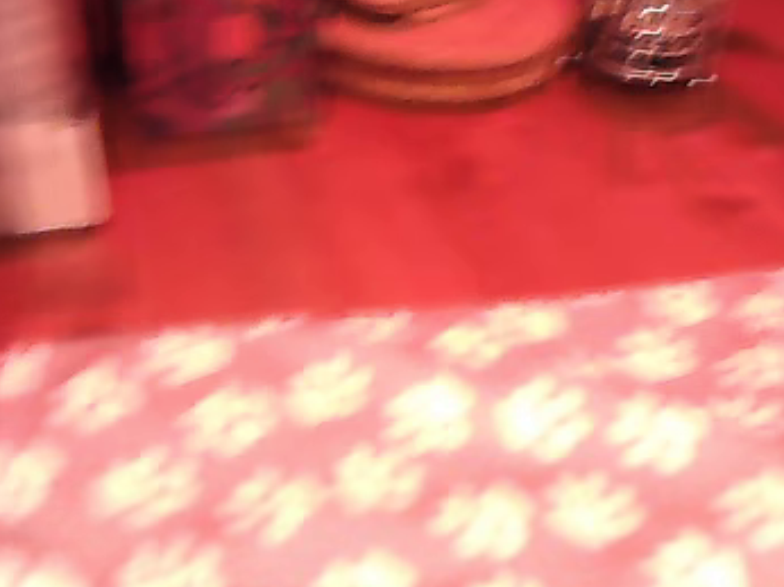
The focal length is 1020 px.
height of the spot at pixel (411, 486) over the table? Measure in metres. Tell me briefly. Relative to the table, the height of the spot at pixel (411, 486) is 0.000 m.
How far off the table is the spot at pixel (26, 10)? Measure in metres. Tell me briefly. The spot at pixel (26, 10) is 0.091 m above the table.
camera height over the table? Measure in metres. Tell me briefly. The lens's height over the table is 0.266 m.
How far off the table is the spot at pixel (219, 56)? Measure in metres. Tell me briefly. Relative to the table, the height of the spot at pixel (219, 56) is 0.040 m.
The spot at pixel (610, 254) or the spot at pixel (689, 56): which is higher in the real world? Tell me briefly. The one that's higher is the spot at pixel (689, 56).
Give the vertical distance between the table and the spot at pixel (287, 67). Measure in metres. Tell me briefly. Measured up from the table, the spot at pixel (287, 67) is at 0.031 m.
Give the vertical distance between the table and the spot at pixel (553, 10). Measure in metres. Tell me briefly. Relative to the table, the height of the spot at pixel (553, 10) is 0.032 m.
